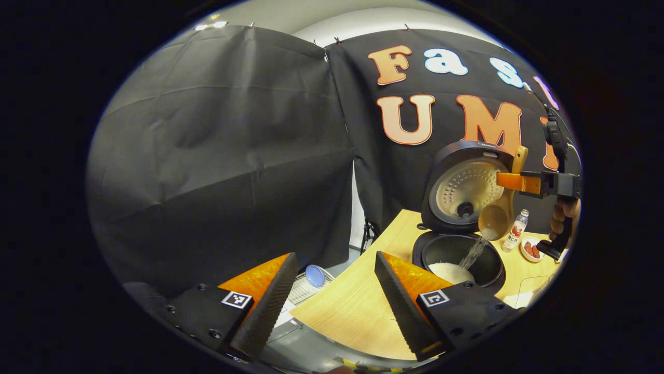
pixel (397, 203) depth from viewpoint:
1082 mm
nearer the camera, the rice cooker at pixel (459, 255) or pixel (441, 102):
the rice cooker at pixel (459, 255)
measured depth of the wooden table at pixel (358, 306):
316 mm
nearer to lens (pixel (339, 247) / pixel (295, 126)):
pixel (295, 126)
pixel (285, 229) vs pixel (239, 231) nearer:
pixel (239, 231)
